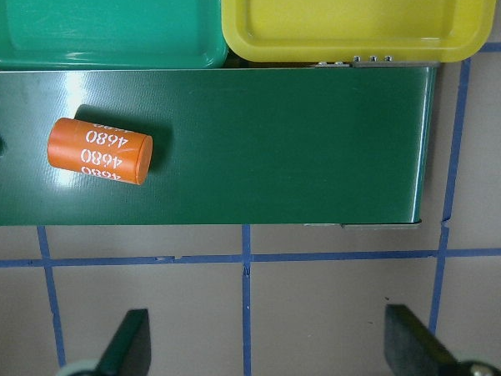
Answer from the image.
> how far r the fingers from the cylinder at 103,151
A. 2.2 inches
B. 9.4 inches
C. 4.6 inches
B
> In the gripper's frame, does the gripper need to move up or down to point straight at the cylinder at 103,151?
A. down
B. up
B
